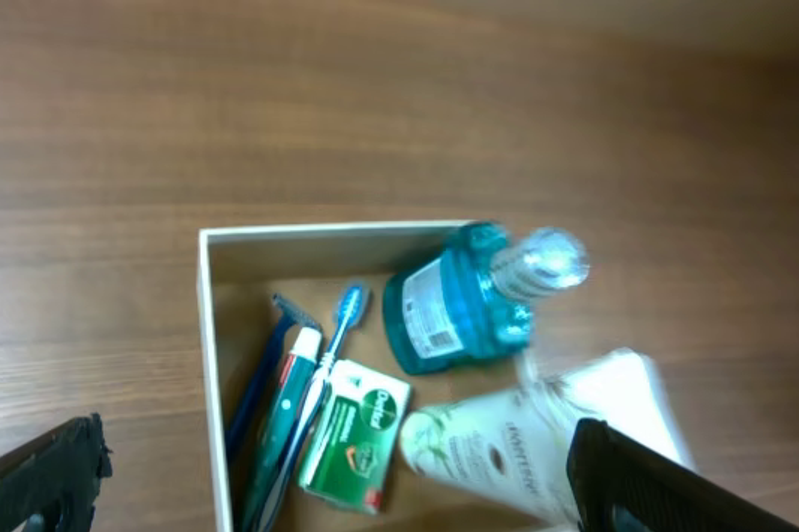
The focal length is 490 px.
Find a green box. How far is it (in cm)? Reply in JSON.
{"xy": [353, 440], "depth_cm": 31.9}
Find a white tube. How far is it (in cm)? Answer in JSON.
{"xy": [527, 447], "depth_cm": 21.3}
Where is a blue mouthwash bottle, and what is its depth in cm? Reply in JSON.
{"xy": [460, 305], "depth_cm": 28.1}
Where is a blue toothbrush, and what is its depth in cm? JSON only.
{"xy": [341, 323], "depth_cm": 36.2}
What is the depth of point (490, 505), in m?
0.366
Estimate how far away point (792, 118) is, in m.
0.658
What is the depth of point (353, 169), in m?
0.425
